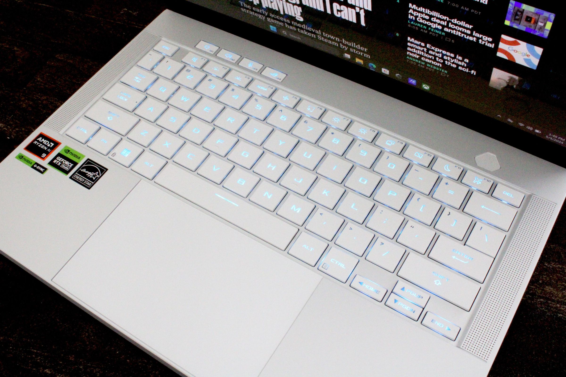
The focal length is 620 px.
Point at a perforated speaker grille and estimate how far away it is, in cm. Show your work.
Location: (508, 278)
Edge pixels: (474, 354), (544, 199)
Size in the image = √((544 − 474)² + (354 − 199)²) = 170 px
Actual size ≈ 9.0 cm
Distance = focal length × actual size ÷ size in the image = 620 × 9.0 ÷ 170 = 32.8 cm
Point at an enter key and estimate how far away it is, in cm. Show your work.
Location: (461, 258)
Edge pixels: (434, 246), (488, 270)
Size in the image = √((488 − 434)² + (270 − 246)²) = 59 px
Actual size ≈ 3.2 cm
Distance = focal length × actual size ÷ size in the image = 620 × 3.2 ÷ 59 = 33.6 cm
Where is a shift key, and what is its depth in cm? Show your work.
Location: (439, 281)
Edge pixels: (403, 263), (475, 299)
Size in the image = √((475 − 403)² + (299 − 263)²) = 80 px
Actual size ≈ 4.3 cm
Distance = focal length × actual size ÷ size in the image = 620 × 4.3 ÷ 80 = 33.3 cm
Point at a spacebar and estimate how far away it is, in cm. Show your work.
Location: (227, 207)
Edge pixels: (160, 172), (291, 239)
Size in the image = √((291 − 160)² + (239 − 172)²) = 147 px
Actual size ≈ 8.5 cm
Distance = focal length × actual size ÷ size in the image = 620 × 8.5 ÷ 147 = 35.9 cm
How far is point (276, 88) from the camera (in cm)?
39.6
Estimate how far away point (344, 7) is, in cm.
34.8
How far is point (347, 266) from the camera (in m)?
0.336
